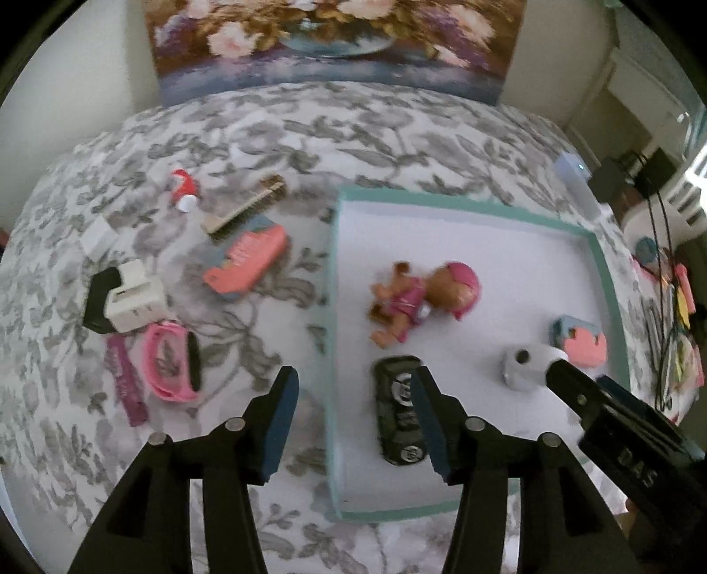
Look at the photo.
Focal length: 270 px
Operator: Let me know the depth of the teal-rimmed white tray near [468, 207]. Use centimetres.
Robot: 21.3
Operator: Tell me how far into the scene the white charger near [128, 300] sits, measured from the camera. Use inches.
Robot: 6.0
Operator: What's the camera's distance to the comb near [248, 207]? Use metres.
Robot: 0.207
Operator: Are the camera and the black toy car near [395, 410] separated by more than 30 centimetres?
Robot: No
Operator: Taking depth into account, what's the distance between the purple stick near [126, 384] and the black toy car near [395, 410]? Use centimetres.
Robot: 20.8
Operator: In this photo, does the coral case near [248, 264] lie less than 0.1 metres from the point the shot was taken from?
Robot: No
